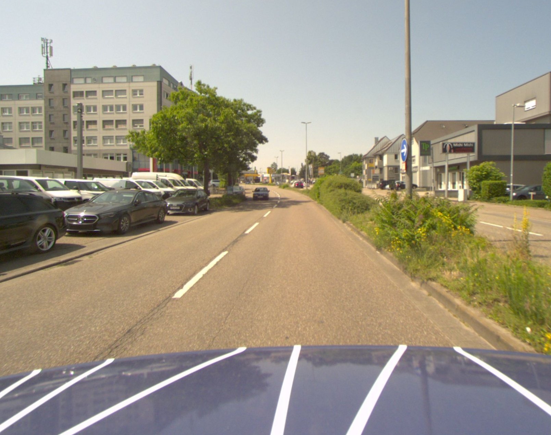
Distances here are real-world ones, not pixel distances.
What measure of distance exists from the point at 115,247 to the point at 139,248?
2.12 ft

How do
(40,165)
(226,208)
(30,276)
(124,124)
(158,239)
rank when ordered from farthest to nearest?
(124,124)
(40,165)
(226,208)
(158,239)
(30,276)

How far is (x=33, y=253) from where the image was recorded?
25.2 feet

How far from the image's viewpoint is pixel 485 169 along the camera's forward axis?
22.8m

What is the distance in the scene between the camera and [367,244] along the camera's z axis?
322 inches

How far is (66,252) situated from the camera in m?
8.80

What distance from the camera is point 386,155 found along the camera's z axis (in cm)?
7007

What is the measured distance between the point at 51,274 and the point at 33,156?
2394 centimetres

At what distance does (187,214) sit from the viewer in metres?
18.8

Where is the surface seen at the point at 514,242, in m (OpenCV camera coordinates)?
(3.31, 0.34, 4.10)

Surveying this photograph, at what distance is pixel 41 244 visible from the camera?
7.97m

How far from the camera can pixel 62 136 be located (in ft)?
205

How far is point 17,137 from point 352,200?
75.1m

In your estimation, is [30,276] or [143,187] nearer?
[30,276]

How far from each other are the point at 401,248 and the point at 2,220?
871 cm

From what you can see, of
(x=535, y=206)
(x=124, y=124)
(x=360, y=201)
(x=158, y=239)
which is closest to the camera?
(x=158, y=239)

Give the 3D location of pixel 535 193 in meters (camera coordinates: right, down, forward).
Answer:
(16.73, -1.52, 18.75)

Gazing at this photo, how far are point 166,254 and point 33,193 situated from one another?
9908 millimetres

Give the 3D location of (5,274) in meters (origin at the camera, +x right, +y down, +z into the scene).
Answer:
(-5.38, 1.11, 6.83)

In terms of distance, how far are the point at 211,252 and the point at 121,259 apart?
2.14 metres

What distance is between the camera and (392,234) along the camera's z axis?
655 cm

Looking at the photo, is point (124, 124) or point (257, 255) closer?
point (257, 255)

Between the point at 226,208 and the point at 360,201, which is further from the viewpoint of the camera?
the point at 226,208
